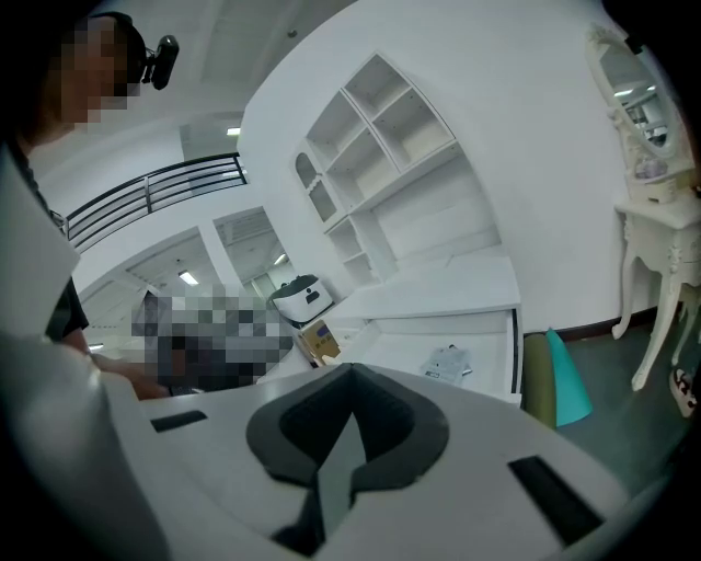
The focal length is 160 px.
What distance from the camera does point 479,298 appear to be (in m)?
0.421

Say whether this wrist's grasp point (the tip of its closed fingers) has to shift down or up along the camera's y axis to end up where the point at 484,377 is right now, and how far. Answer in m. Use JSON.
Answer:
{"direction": "down", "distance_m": 0.188}

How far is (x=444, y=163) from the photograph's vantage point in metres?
0.702

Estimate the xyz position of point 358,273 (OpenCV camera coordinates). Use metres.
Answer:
(0.053, -0.070, 1.297)

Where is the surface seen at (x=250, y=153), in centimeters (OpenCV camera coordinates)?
(-154.4, -195.0, 189.7)

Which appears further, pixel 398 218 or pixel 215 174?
pixel 215 174

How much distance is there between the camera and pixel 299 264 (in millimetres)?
2273

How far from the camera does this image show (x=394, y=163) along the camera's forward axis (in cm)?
67.4

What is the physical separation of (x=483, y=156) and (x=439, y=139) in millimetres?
339

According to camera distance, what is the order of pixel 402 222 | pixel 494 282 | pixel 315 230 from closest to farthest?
pixel 494 282 → pixel 402 222 → pixel 315 230

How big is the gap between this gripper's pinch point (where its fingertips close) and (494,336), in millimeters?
550

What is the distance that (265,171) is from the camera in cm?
182.4

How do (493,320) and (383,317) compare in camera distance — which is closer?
(493,320)

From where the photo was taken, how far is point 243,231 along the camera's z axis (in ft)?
9.272

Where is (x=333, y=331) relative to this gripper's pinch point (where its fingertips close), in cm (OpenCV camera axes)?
(-11.2, 26.5, 93.1)

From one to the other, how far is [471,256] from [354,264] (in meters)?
0.806

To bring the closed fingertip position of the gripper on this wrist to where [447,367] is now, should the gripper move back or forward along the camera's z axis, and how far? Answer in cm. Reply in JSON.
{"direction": "forward", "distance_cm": 29.0}

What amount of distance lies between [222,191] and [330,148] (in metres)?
2.016

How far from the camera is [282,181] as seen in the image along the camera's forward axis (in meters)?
1.685

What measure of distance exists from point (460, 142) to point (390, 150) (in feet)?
1.050

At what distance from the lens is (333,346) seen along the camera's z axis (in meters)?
1.345

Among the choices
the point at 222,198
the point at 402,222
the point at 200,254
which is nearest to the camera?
the point at 402,222

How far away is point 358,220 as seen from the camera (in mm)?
1032

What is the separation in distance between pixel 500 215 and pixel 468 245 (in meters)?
0.333

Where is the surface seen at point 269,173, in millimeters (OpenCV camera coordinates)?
(-1054, -1398, 1774)

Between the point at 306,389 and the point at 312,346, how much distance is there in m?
1.310

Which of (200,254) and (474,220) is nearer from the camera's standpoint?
(474,220)
